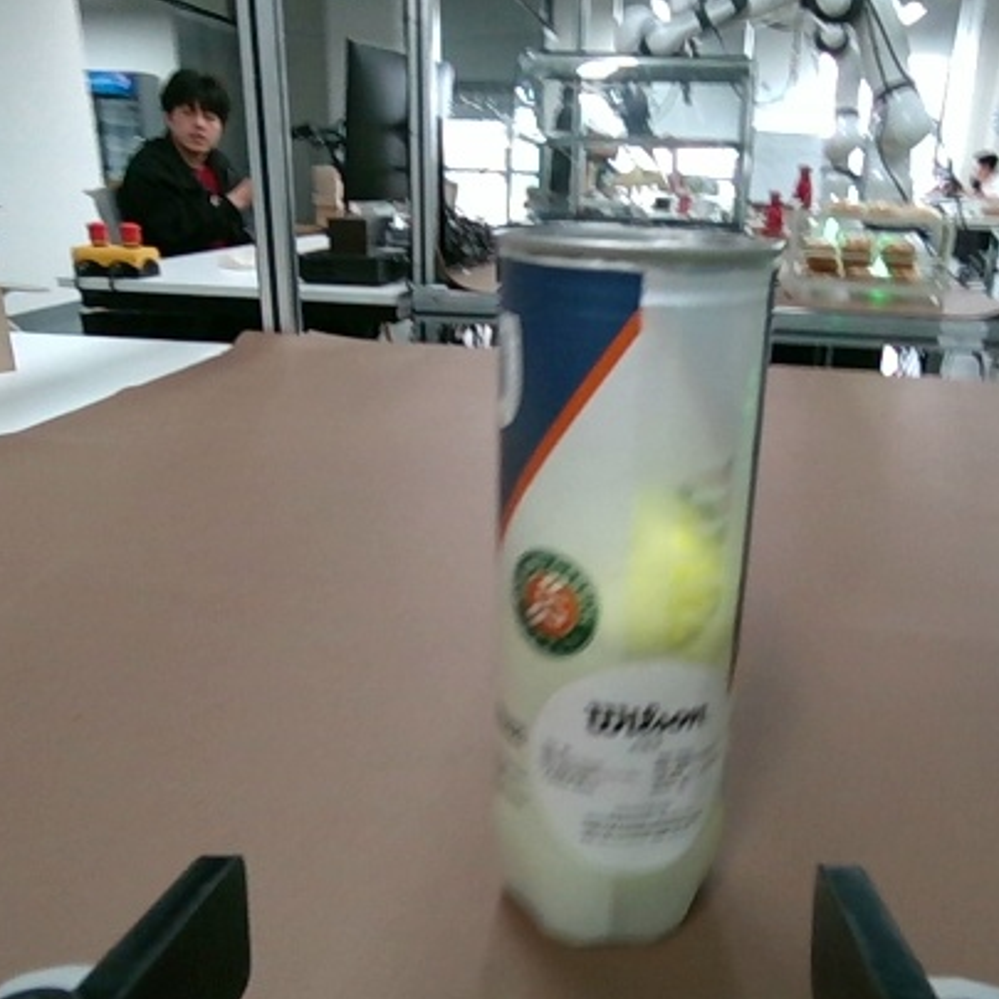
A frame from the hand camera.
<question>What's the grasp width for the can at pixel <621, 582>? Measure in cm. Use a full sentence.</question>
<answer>A gripper closing on the can at pixel <621, 582> needs an opening of about 6.5 centimeters.</answer>
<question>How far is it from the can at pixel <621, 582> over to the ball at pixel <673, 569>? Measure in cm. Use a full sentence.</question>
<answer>The can at pixel <621, 582> and the ball at pixel <673, 569> sit about 1.4 centimeters from each other.</answer>
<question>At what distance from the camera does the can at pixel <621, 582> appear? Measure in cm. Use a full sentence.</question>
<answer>In camera coordinates, the can at pixel <621, 582> has a depth of 24.2 centimeters.</answer>
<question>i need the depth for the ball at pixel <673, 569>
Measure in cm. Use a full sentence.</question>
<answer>The ball at pixel <673, 569> has a depth from the camera of 24.3 centimeters.</answer>
